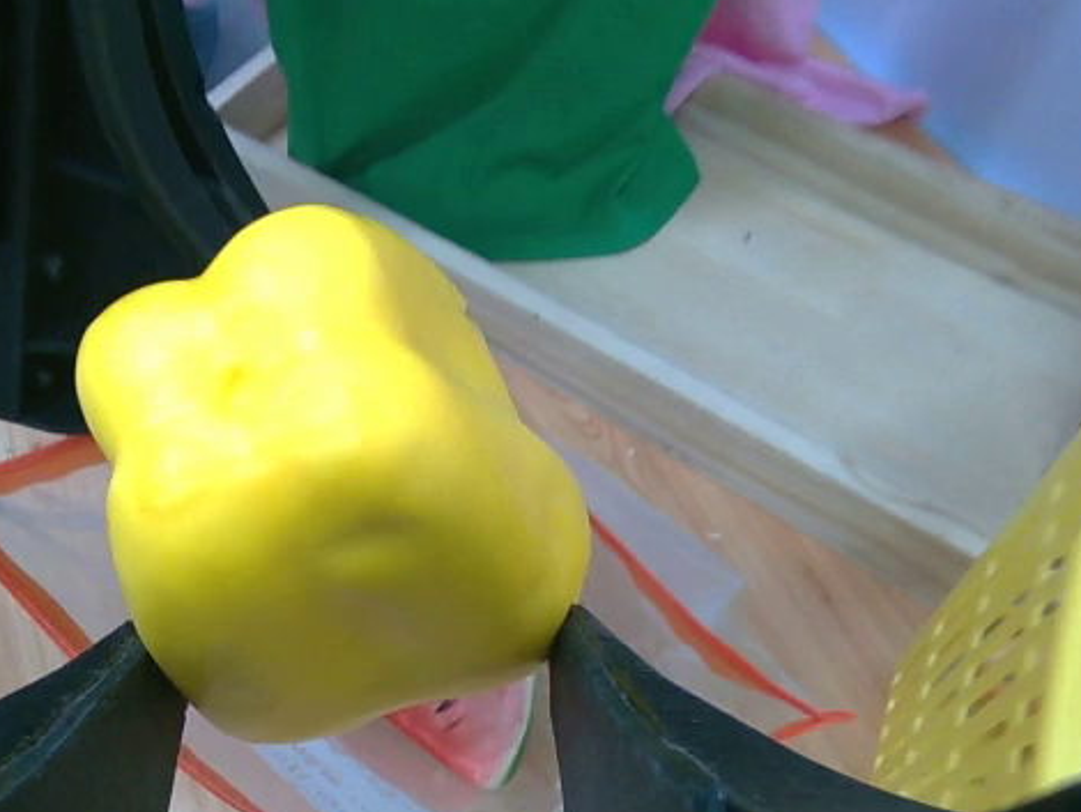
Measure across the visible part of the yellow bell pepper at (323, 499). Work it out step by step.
Physical size: about 6.8 cm
Opposite edges: (197, 279), (438, 698)
Apparent size = sqrt((438 - 197)^2 + (698 - 279)^2) = 483 px
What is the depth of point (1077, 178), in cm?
54.1
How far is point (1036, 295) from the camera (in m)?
0.525
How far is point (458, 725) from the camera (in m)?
0.412
